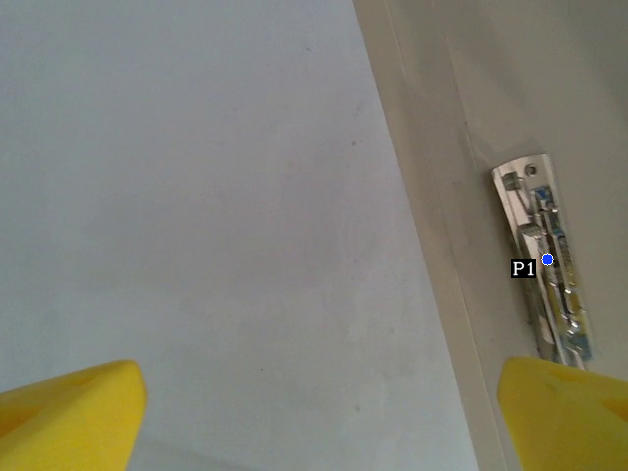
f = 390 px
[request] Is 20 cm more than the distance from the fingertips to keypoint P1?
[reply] yes
